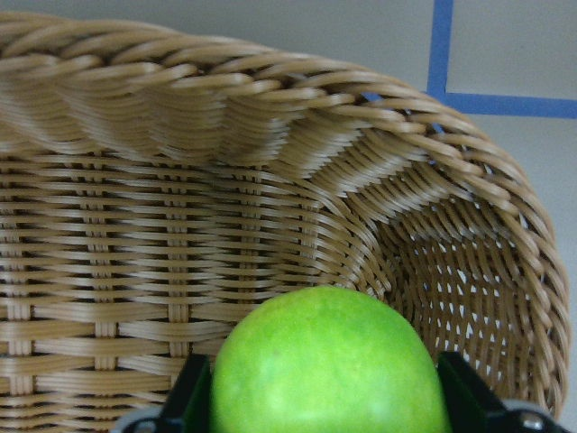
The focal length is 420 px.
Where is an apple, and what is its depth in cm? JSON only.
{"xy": [323, 360], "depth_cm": 13.6}
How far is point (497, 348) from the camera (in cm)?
18.3
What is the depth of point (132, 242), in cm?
18.2
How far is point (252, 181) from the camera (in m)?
0.192
